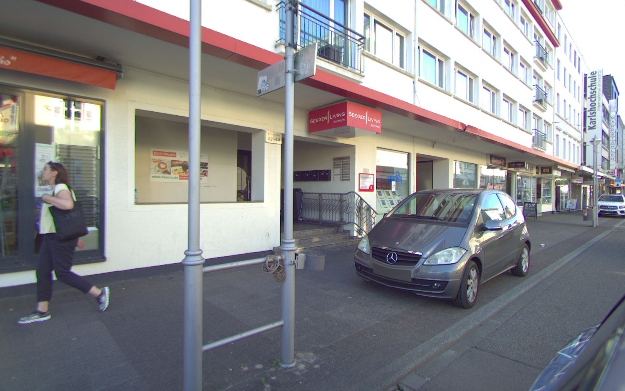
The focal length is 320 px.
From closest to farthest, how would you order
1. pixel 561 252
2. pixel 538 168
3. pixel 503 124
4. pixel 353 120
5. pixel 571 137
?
pixel 353 120
pixel 561 252
pixel 503 124
pixel 538 168
pixel 571 137

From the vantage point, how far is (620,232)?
13.3 metres

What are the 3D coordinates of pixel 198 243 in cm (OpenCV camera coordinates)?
(-203, 93, 596)

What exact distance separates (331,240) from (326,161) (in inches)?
102

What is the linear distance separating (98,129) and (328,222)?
6.36 metres

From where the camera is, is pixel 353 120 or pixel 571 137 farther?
pixel 571 137

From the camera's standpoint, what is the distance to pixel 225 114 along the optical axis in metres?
6.32

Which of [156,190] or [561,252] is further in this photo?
[561,252]

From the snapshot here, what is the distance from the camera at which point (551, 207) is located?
80.4 ft

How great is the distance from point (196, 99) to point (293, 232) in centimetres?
616

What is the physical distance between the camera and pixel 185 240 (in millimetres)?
5841

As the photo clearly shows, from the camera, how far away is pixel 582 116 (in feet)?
110

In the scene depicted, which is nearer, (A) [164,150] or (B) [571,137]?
(A) [164,150]

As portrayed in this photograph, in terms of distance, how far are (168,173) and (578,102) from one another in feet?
129

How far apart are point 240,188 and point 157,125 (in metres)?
2.62

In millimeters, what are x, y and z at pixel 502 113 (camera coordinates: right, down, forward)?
(10219, -3955, 17013)

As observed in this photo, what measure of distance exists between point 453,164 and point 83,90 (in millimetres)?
12460

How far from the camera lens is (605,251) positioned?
873cm

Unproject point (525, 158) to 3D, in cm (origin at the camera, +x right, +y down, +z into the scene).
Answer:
(1273, -187, 1894)

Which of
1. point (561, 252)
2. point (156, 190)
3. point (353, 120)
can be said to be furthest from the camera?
point (561, 252)

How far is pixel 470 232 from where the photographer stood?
14.6 feet

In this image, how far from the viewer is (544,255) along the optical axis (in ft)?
25.7

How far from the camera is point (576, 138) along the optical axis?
101 feet
